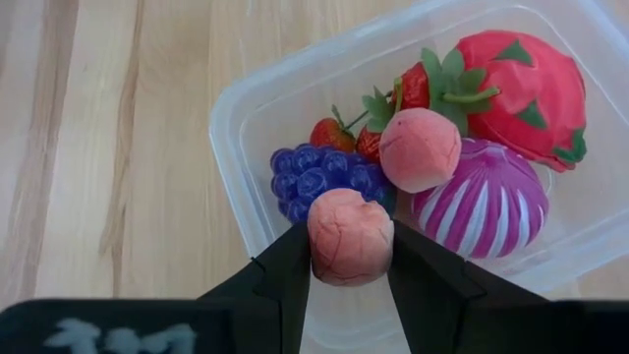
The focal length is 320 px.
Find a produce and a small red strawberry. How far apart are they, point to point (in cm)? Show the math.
Produce: pixel (350, 224), depth ≈ 8.7 cm
Small red strawberry: pixel (416, 97), depth ≈ 14.3 cm
Offset across the image ≈ 6.1 cm
Depth offset = 14.3 - 8.7 = 5.6 cm
Total distance = √(offset across the image² + depth offset²) = √(6.1² + 5.6²) = 8.3 cm
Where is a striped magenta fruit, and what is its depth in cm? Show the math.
Position in the image: (482, 214)
Edges: (453, 178), (528, 243)
Span in the image = √((528 - 453)² + (243 - 178)²) = 99 px
True span ≈ 3.7 cm
Depth = focal length × true span / span in the image = 320 × 3.7 / 99 = 12.0 cm
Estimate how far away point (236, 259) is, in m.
0.165
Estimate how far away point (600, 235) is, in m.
0.156
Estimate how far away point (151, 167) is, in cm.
18.2
